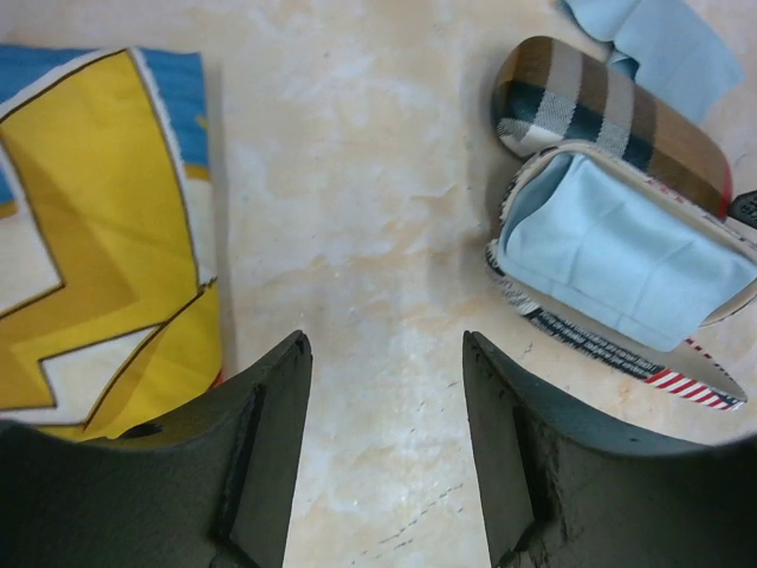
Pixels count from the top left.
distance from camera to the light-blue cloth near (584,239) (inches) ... 9
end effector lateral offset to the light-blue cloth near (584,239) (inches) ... right 4
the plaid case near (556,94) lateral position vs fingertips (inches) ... right 3
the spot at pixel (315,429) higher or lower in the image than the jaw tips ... lower
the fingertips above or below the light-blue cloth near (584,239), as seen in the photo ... below
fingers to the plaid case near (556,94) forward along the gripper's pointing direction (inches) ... 5
